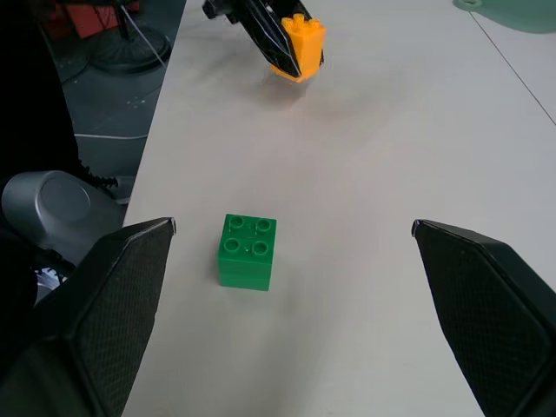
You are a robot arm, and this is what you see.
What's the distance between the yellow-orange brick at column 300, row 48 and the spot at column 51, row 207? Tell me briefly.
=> About 29.4 centimeters, straight-line.
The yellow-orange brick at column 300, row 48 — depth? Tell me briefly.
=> I'd say 27.9 centimeters.
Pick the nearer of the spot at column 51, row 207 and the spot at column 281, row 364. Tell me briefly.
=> The spot at column 281, row 364, I think.
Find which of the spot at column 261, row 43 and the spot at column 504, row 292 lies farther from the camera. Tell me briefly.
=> the spot at column 261, row 43
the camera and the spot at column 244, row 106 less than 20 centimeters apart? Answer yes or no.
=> no
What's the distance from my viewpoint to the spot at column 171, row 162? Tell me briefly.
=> 27.0 centimeters.
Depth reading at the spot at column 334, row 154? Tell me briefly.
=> About 28.8 centimeters from the camera.
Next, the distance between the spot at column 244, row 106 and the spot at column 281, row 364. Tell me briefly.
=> It comes to 22.6 centimeters.
